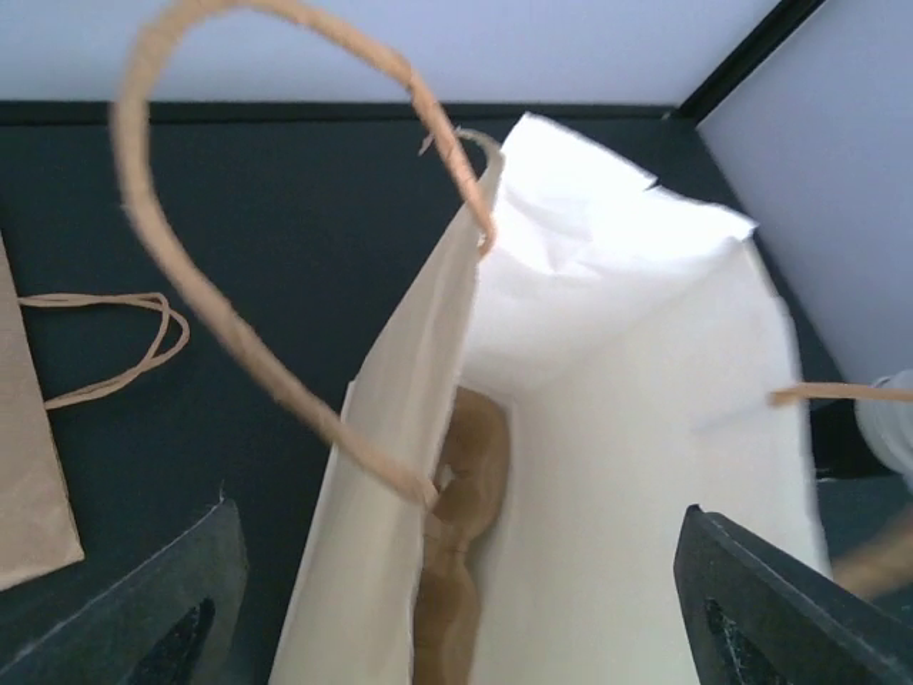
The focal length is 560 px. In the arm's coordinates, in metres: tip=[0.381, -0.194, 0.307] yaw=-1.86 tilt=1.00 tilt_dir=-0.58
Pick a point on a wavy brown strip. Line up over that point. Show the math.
Wavy brown strip: pixel (464, 543)
Going straight down, the gripper lands at: (270, 611)
Error right in the picture ≈ 0.113 m
Error up in the picture ≈ 0.043 m
Picture right, in the arm's axes = (cos(yaw), sin(yaw)) = (cos(-1.86), sin(-1.86)) = (-0.285, -0.958)
Picture up, in the arm's axes = (-sin(yaw), cos(yaw)) = (0.958, -0.285)
Move = error right * picture right + error up * picture up = 0.113 * (-0.285, -0.958) + 0.043 * (0.958, -0.285) = (0.009, -0.121) m
Target = tip + move = (0.381, -0.194) + (0.009, -0.121) = (0.390, -0.315) m
Length of the move = sqrt(0.009^2 + (-0.121)^2) = 0.121 m
Lined up before moving (within 0.02 m)? 0.121 >= 0.02, so no
